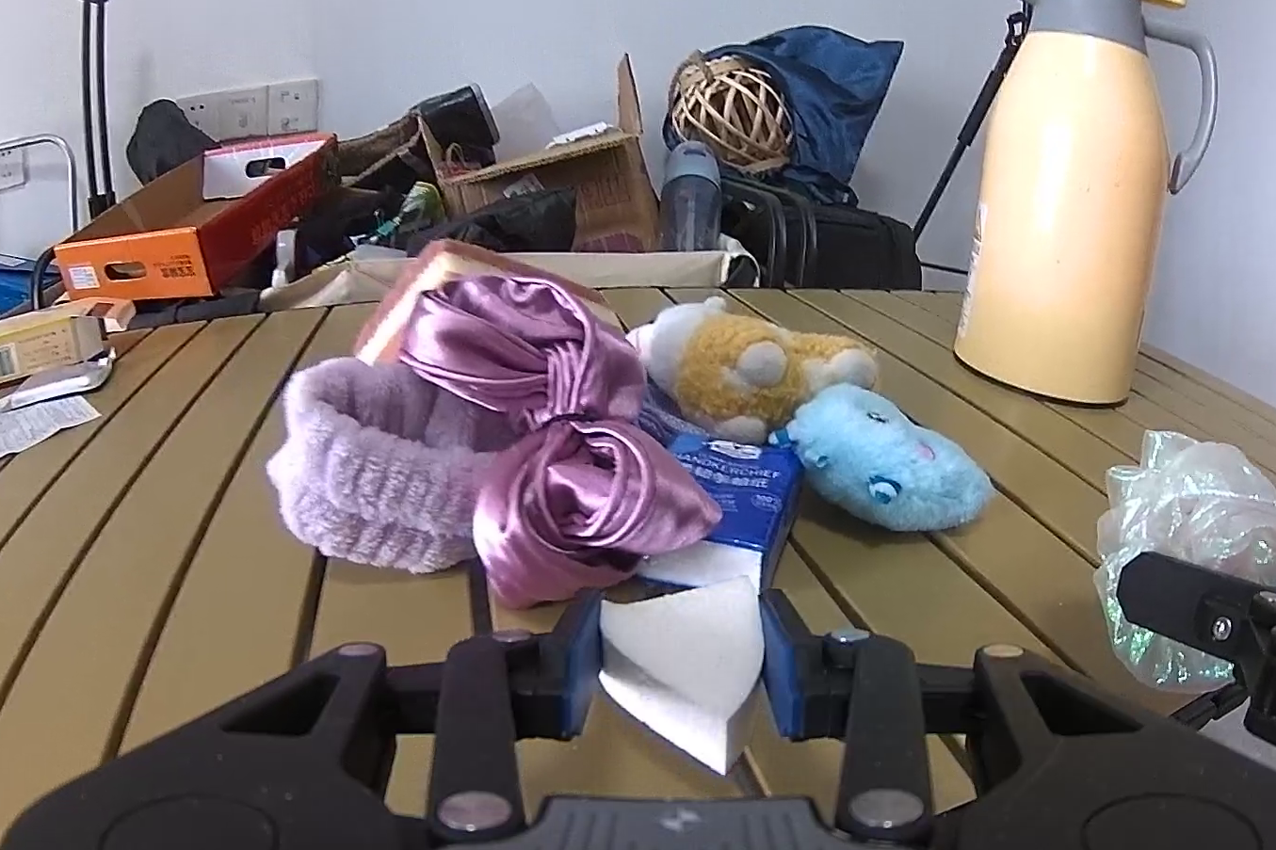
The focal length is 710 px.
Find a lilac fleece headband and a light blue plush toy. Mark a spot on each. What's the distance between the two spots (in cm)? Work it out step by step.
Lilac fleece headband: at (364, 483), depth ≈ 20.1 cm
Light blue plush toy: at (887, 469), depth ≈ 25.7 cm
Offset in the image plane ≈ 17.4 cm
Depth offset = 25.7 - 20.1 = 5.6 cm
Straight-line distance = sqrt(offset in the image plane^2 + depth offset^2) = sqrt(17.4^2 + 5.6^2) = 18.3 cm
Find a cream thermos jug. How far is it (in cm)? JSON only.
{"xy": [1071, 182], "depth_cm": 38.2}
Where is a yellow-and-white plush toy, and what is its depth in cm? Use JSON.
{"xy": [755, 370], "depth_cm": 31.3}
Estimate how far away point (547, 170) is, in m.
0.741
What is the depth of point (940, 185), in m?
1.137
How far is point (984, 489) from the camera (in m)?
0.269
